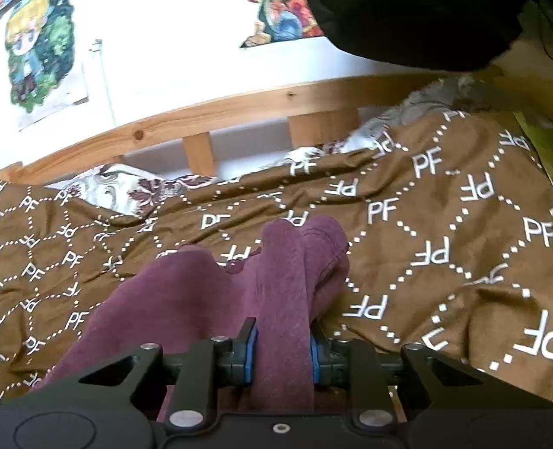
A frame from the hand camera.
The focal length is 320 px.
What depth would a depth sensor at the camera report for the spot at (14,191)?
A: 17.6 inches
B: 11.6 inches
A
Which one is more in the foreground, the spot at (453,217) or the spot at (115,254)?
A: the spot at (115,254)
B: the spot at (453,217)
B
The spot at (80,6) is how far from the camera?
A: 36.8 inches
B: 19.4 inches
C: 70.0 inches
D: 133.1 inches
B
